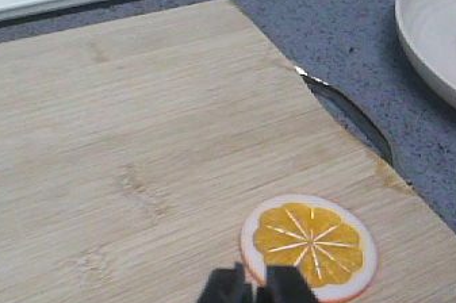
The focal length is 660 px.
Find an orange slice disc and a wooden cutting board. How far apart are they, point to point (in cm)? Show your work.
Orange slice disc: at (310, 246), depth ≈ 28.3 cm
Wooden cutting board: at (64, 215), depth ≈ 28.4 cm
Gap across the image ≈ 10.6 cm
Depth gap = 28.4 - 28.3 = 0.1 cm
Straight-line distance = √(gap across the image² + depth gap²) = √(10.6² + 0.1²) = 10.6 cm
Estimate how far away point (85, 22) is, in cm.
41.0
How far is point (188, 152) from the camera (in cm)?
32.0
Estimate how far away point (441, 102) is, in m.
0.402
